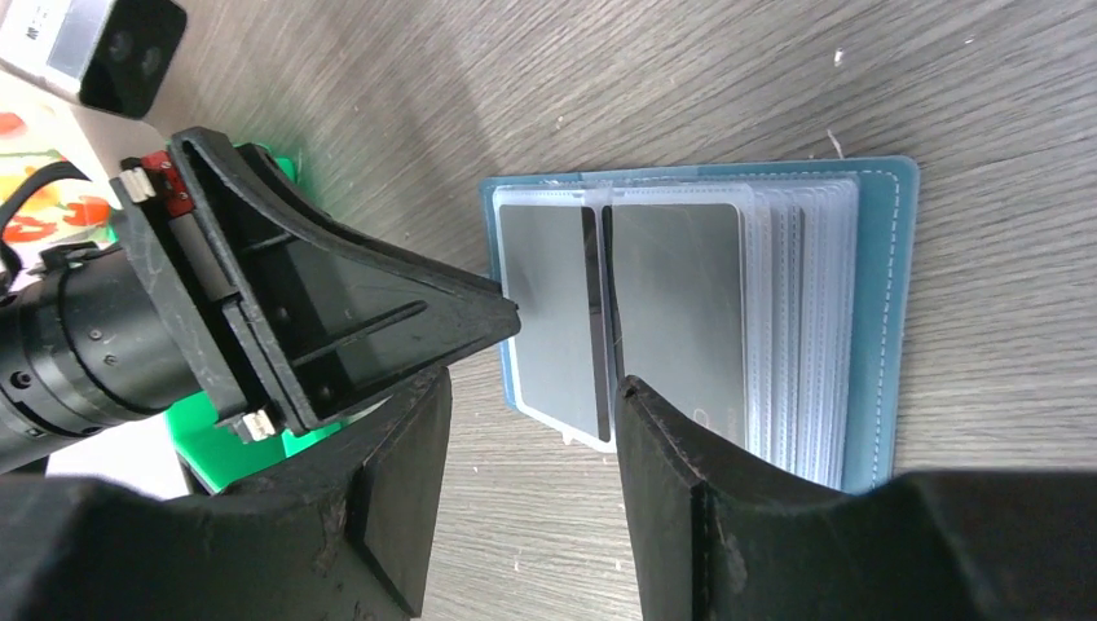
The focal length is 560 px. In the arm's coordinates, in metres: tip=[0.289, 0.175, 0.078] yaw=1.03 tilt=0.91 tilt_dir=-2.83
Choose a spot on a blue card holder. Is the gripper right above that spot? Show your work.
Blue card holder: at (885, 174)
Spot straight below the gripper: (633, 339)
Gap right in the image ≈ 0.059 m
Gap up in the image ≈ 0.054 m
Image right, in the arm's axes = (cos(yaw), sin(yaw)) = (cos(1.03), sin(1.03)) = (0.515, 0.857)
Image up, in the arm's axes = (-sin(yaw), cos(yaw)) = (-0.857, 0.515)
Move = gap right × image right + gap up × image up = 0.059 × (0.515, 0.857) + 0.054 × (-0.857, 0.515) = (-0.016, 0.078) m
Goal = tip + move = (0.289, 0.175) + (-0.016, 0.078) = (0.273, 0.253) m
Distance to move = √((-0.016)² + 0.078²) = 0.080 m
Lined up (within 0.02 m)? 0.080 ≥ 0.02, so no
